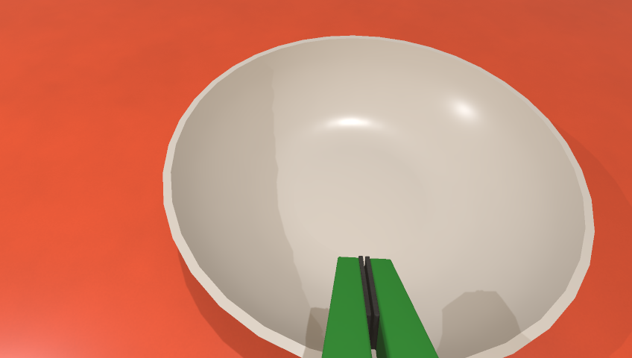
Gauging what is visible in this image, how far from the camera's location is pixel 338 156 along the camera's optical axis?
18.6 centimetres

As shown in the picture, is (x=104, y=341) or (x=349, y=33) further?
(x=349, y=33)

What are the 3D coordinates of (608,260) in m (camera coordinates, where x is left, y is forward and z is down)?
(-0.141, 0.156, 0.039)

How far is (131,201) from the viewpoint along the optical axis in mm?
169

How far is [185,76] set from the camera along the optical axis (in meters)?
0.232

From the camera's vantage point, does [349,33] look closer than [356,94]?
No

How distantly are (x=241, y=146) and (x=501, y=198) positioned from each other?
0.132 meters

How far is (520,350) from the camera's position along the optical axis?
132 mm

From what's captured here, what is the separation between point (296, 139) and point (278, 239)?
0.211 ft

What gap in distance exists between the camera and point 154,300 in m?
0.140

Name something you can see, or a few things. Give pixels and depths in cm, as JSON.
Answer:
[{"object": "bowl", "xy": [378, 189], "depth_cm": 17.3}]

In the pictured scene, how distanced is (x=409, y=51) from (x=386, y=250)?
114mm

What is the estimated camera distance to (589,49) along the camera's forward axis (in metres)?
0.267

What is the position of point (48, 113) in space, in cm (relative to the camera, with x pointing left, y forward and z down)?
(16.9, 20.6, -4.1)

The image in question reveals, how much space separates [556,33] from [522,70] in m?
0.075

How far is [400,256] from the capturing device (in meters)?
0.151

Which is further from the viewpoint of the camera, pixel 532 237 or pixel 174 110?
pixel 174 110

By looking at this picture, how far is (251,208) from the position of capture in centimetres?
15.7
